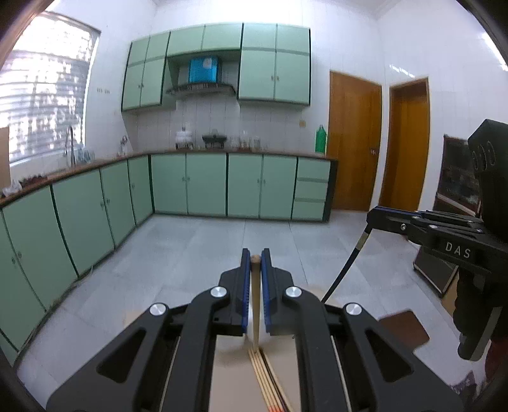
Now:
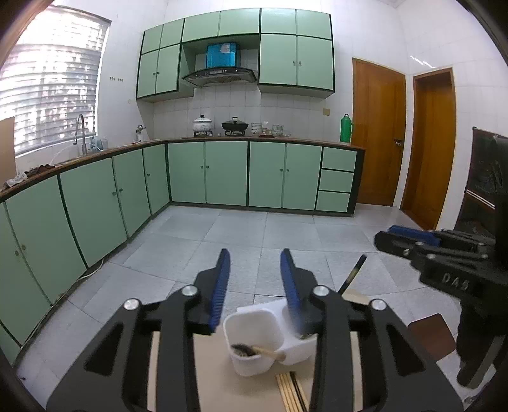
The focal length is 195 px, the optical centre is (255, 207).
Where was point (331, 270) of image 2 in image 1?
[306, 274]
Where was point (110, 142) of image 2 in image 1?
[96, 153]
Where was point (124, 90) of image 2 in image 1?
[110, 101]
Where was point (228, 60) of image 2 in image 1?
[210, 74]
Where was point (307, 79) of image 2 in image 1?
[283, 93]
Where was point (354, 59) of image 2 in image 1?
[331, 72]
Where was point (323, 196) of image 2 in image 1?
[298, 204]
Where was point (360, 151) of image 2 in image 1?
[333, 161]
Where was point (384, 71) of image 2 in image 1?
[361, 83]
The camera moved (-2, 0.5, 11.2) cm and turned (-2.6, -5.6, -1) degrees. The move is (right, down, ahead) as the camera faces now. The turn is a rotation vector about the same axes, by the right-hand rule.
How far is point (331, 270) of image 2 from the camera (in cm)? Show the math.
Same point in image 1: (306, 274)
Lens distortion: too large to triangulate
Depth by eye: about 123.7 cm
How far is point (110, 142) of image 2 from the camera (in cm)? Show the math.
Same point in image 1: (96, 153)
Lens distortion: too large to triangulate
Depth by eye: about 160.0 cm
